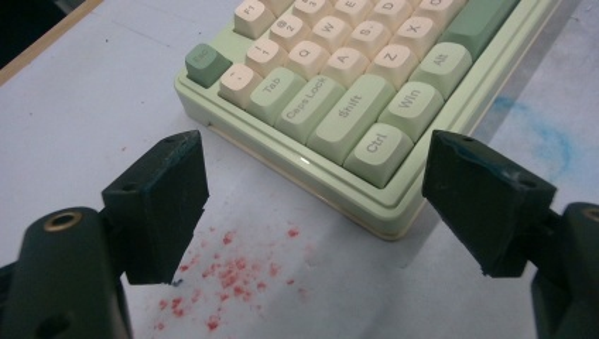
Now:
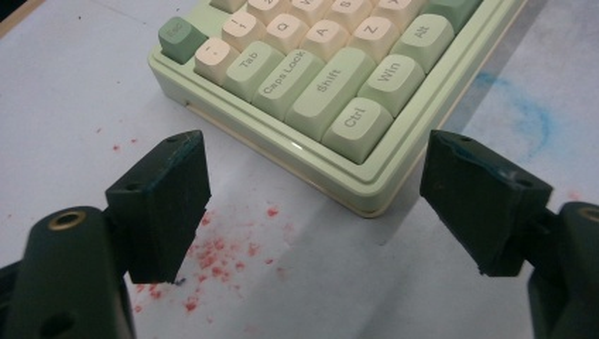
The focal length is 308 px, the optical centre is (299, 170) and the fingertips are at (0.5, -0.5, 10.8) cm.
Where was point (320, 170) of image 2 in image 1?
[341, 193]
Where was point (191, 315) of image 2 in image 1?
[213, 334]
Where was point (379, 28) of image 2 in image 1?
[398, 56]
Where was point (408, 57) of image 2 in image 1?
[428, 84]
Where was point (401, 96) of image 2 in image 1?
[422, 122]
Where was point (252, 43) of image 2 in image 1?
[275, 68]
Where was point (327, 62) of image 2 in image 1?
[348, 88]
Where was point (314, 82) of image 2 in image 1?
[336, 108]
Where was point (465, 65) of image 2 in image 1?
[484, 91]
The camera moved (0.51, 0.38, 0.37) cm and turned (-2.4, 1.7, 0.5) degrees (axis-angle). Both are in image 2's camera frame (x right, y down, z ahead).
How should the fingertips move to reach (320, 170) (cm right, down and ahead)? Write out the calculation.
In image 1: (341, 193)
Lens distortion: small
With the camera's turn undone = (341, 193) rotated by (2.4, -1.7, -0.5) degrees = (332, 180)
Parallax in x = 332 - 320 = 12 px
Pixels from centre = 332 - 299 = 33 px
Depth = (focal length * move right - pixels from centre * move ahead) / parallax = (308 * 0.51 - 33 * 0.37) / 12 = (157.08 - 12.21) / 12 = 144.87 / 12 = 12.1 cm
Right of the camera = (x - centre x) * depth / focal length = (320 - 299) * 12.1 / 308 = 0.8 cm
Down from the camera = (y - centre y) * depth / focal length = (170 - 170) * 12.1 / 308 = 0.0 cm
From the fingertips = (right, down, depth) - fingertips = (0.8, 0.0, 12.1) - (0.5, -0.5, 10.8) = (0.3, 0.5, 1.3) cm
If I closed now, would that point be between the fingertips? maybe
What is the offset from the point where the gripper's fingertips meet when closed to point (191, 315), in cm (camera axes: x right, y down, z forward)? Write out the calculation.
In image 1: (213, 334)
Lens distortion: small
With the camera's turn undone = (213, 334) rotated by (2.4, -1.7, -0.5) degrees = (206, 320)
Parallax in x = 206 - 191 = 15 px
Pixels from centre = 206 - 299 = -93 px
Depth = (focal length * move right - pixels from centre * move ahead) / parallax = (308 * 0.51 - (-93) * 0.37) / 15 = (157.08 - (-34.41)) / 15 = 191.49 / 15 = 12.8 cm
Right of the camera = (x - centre x) * depth / focal length = (191 - 299) * 12.8 / 308 = -4.5 cm
Down from the camera = (y - centre y) * depth / focal length = (315 - 170) * 12.8 / 308 = 6.0 cm
From the fingertips = (right, down, depth) - fingertips = (-4.5, 6.0, 12.8) - (0.5, -0.5, 10.8) = (-5.0, 6.5, 2.0) cm
If I closed now, would that point be between the fingertips? no
